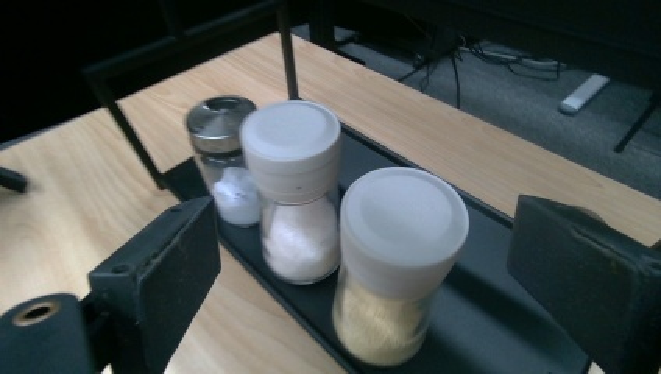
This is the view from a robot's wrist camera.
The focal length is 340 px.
From the look of it, point 398,36 is 175.8 centimetres from the camera.
The range from the camera to point 593,214 is 31.1 centimetres.
The range from the camera to point 468,346 is 22.7 centimetres.
distance from point 593,214 to point 137,97 is roughly 54.1 centimetres
Between point 406,70 and point 460,329, the one lying at greater depth is point 406,70.
The estimated depth of point 365,323 from the camera is 18.6 centimetres.
Point 398,36 and point 460,329 are 177.9 centimetres apart.
Seen from the camera, point 137,97 lies at a depth of 45.4 centimetres.
